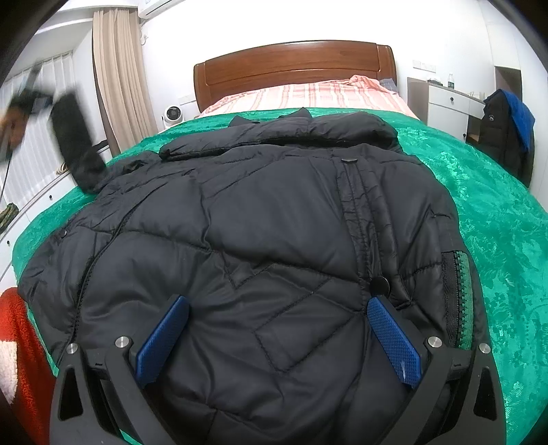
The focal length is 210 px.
the bed at pixel [295, 65] z-depth (metres) ... 1.44
range to the surface at [288, 66] (metres) ... 1.45
true distance the surface at [288, 66] to the bed at pixel [295, 65] (metres) ... 0.06
the surface at [236, 80] z-depth (metres) ... 1.62
camera depth of the surface at [271, 183] (metres) ... 0.15
the surface at [177, 73] vs the surface at [372, 104] closest ... surface at [372, 104]
